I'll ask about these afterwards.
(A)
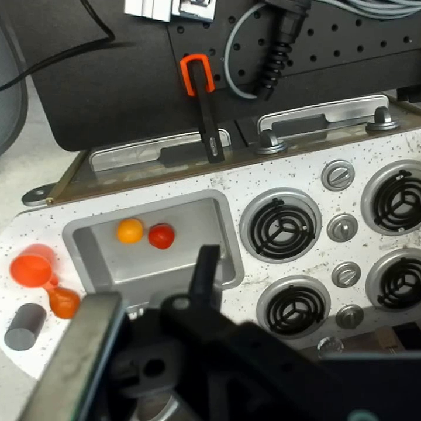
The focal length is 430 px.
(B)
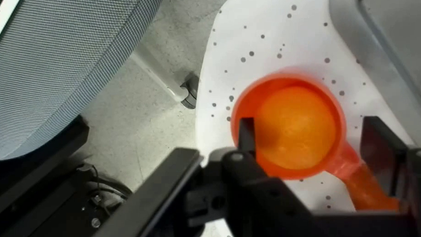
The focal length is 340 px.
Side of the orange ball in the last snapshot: right.
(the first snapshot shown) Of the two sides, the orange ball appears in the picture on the left.
